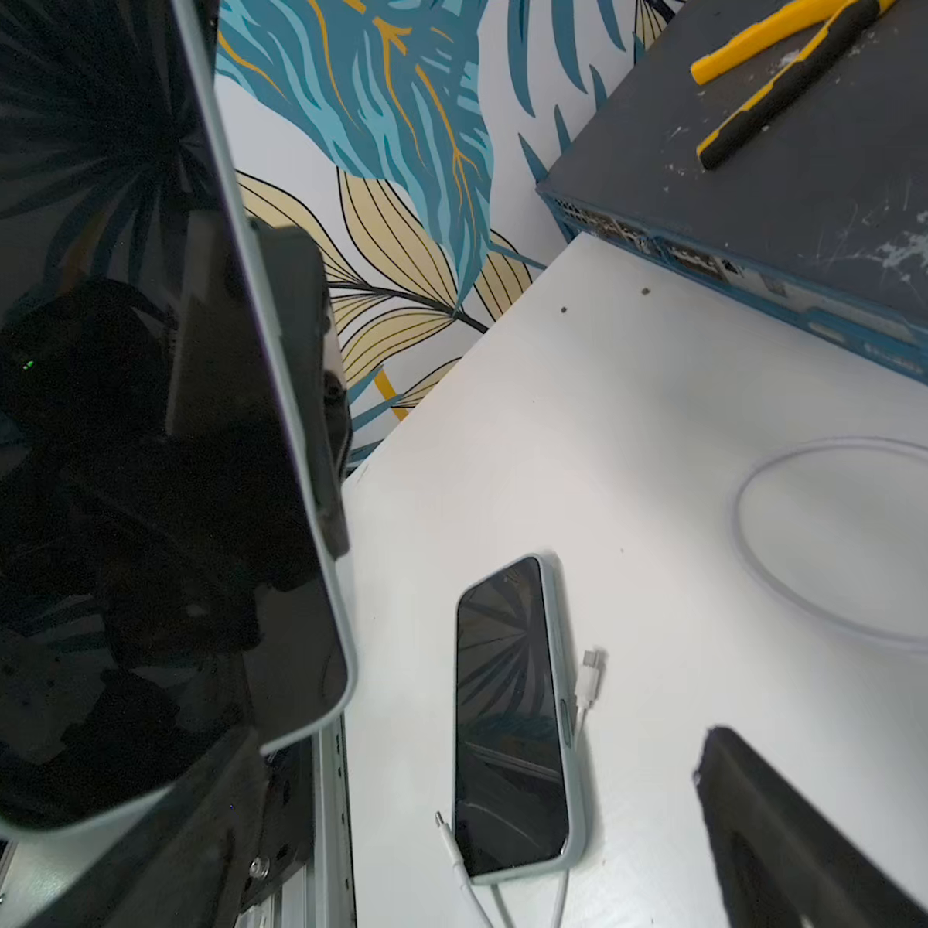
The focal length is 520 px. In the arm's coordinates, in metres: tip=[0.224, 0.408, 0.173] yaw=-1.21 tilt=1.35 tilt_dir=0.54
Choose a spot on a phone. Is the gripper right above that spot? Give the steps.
Phone: at (517, 778)
Going straight down, the gripper lands at: (767, 901)
Error right in the picture ≈ -0.097 m
Error up in the picture ≈ 0.052 m
Picture right, in the arm's axes = (cos(yaw), sin(yaw)) = (cos(-1.21), sin(-1.21)) = (0.353, -0.936)
Picture up, in the arm's axes = (-sin(yaw), cos(yaw)) = (0.936, 0.353)
Move = error right * picture right + error up * picture up = -0.097 * (0.353, -0.936) + 0.052 * (0.936, 0.353) = (0.014, 0.109) m
New position = tip + move = (0.224, 0.408) + (0.014, 0.109) = (0.238, 0.517) m
Length of the move = sqrt(0.014^2 + 0.109^2) = 0.110 m
Lined up (within 0.02 m)? 0.110 >= 0.02, so no
